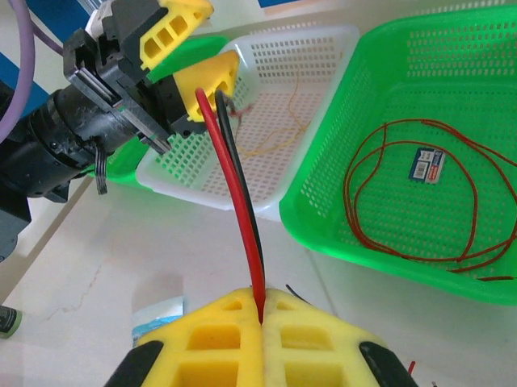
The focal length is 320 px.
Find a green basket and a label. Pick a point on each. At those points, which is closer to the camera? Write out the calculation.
Green basket: at (442, 66), depth ≈ 46.4 cm
Label: at (428, 161), depth ≈ 41.6 cm
Depths: 41.6 < 46.4
Closer to the camera: label
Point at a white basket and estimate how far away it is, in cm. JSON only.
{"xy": [311, 56], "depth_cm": 54.9}
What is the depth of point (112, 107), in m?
0.216
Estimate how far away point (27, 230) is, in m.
0.682
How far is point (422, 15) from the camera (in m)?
0.441
